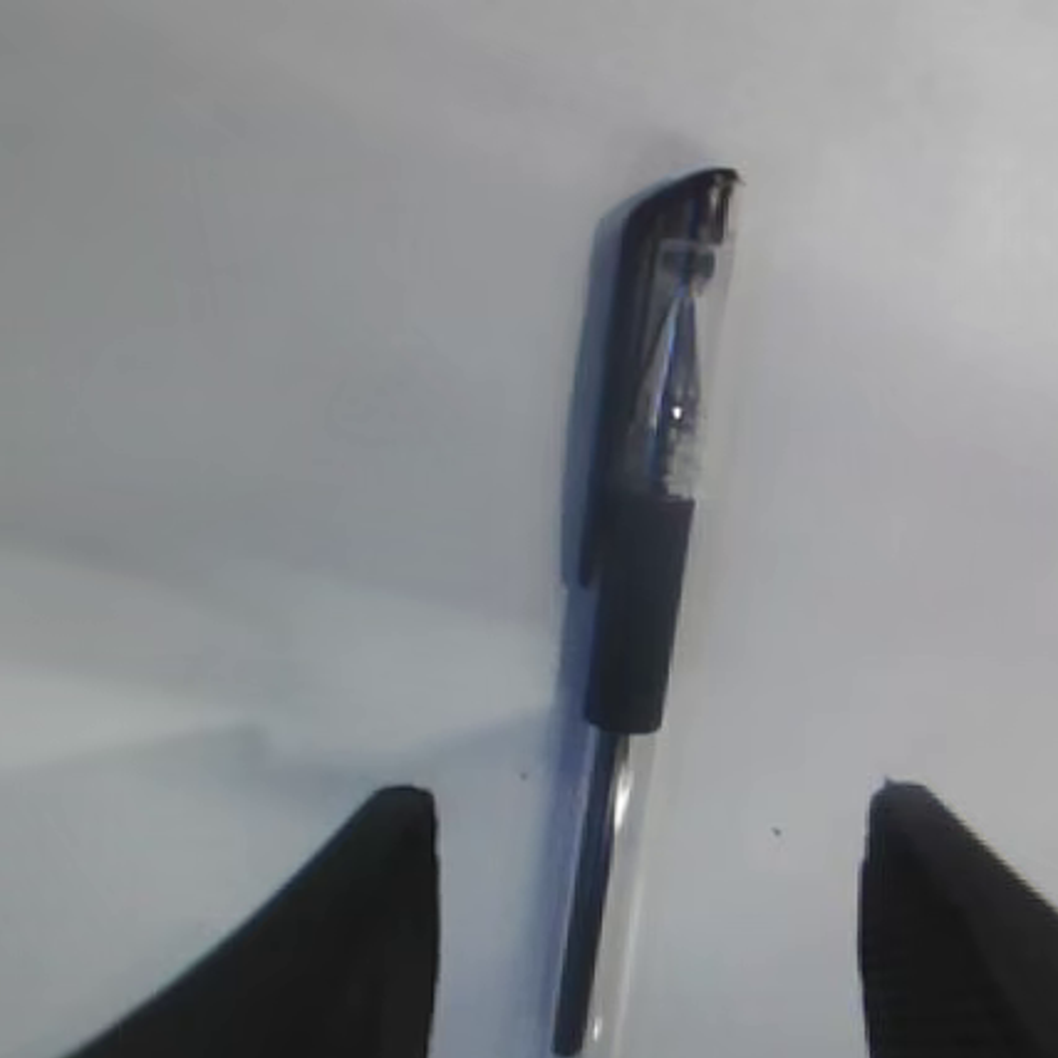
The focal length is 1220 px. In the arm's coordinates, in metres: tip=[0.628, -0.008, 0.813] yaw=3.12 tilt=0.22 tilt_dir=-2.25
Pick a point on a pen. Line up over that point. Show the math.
Pen: at (675, 246)
Spot straight below the gripper: (610, 741)
Gap right in the image ≈ 0.007 m
Gap up in the image ≈ 0.061 m
Image right, in the arm's axes = (cos(yaw), sin(yaw)) = (cos(3.12), sin(3.12)) = (-1.000, 0.022)
Image up, in the arm's axes = (-sin(yaw), cos(yaw)) = (-0.022, -1.000)
Move = gap right × image right + gap up × image up = 0.007 × (-1.000, 0.022) + 0.061 × (-0.022, -1.000) = (-0.008, -0.061) m
Goal = tip + move = (0.628, -0.008) + (-0.008, -0.061) = (0.620, -0.069) m
Distance to move = √((-0.008)² + (-0.061)²) = 0.062 m
Lined up before moving (within 0.02 m)? 0.062 ≥ 0.02, so no
